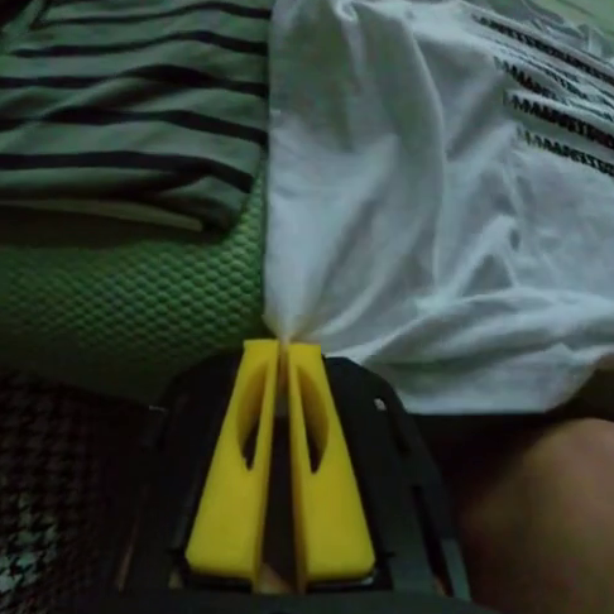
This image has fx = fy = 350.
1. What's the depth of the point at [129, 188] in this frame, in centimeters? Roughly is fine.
20 centimeters
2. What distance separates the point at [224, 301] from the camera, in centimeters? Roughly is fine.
21 centimeters
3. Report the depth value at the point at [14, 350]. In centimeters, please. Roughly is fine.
21 centimeters
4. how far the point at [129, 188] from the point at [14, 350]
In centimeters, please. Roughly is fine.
16 centimeters
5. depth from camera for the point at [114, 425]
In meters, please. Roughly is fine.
0.49 meters
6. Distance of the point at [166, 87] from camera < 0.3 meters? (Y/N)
Y
